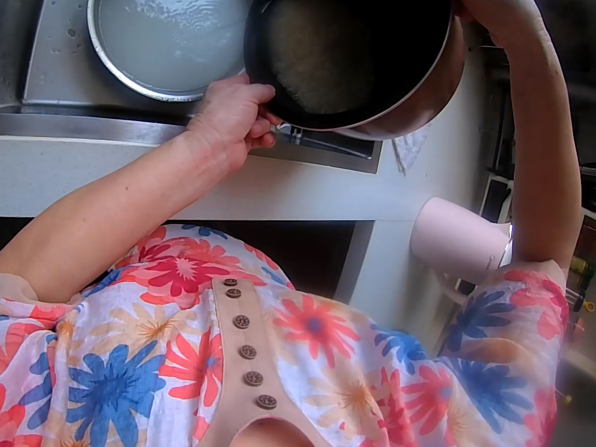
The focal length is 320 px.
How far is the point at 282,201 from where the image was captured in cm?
43.5

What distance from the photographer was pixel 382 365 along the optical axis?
19.9 centimetres

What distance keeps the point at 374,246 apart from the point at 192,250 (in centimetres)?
38.5

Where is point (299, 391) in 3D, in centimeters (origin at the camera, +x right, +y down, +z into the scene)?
(0.5, 10.3, 17.8)

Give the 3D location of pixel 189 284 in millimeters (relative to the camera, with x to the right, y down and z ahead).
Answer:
(-94, 54, 264)

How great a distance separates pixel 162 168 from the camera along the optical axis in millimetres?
219

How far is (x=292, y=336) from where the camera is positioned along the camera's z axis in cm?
21.7

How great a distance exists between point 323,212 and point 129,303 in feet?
1.13

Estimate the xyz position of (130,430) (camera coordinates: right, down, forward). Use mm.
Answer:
(-72, 99, 110)

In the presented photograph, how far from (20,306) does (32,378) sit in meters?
0.05

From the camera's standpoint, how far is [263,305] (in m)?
0.23

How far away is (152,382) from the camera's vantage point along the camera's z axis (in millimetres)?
137

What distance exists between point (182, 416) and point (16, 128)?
0.31 m

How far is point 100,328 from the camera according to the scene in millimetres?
162

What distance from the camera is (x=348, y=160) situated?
485 millimetres

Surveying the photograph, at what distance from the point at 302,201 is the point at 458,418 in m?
0.36

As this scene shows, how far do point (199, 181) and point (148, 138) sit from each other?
10.7 cm

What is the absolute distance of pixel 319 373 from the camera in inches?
7.60
